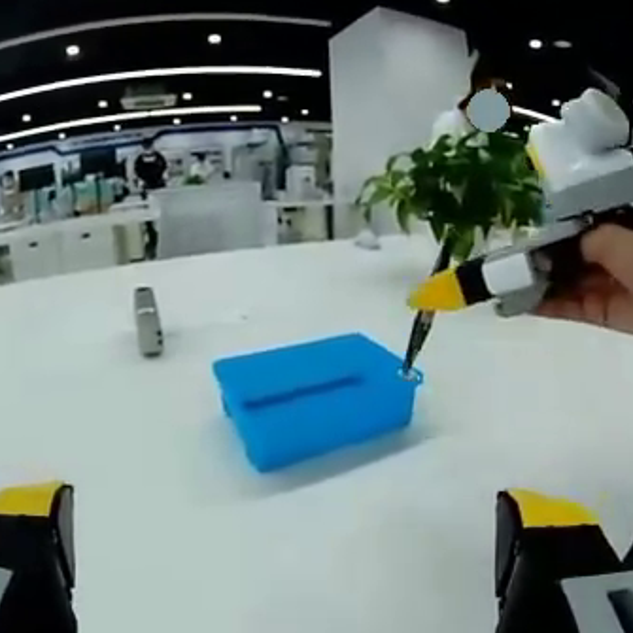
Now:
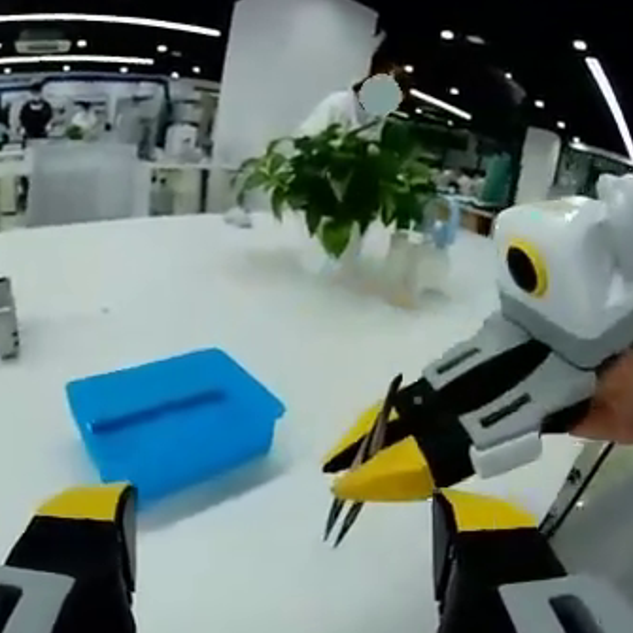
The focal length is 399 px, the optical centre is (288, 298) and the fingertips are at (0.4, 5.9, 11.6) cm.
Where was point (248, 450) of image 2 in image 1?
[390, 421]
